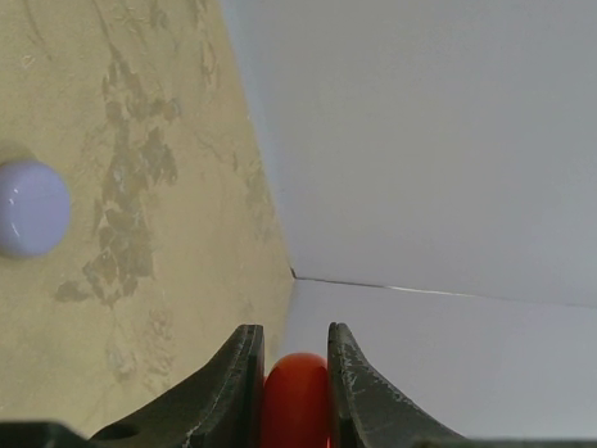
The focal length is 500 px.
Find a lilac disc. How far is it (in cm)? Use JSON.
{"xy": [26, 199], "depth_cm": 24.2}
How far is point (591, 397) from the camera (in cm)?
83.0
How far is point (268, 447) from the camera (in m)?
0.128
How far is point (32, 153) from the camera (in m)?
0.268
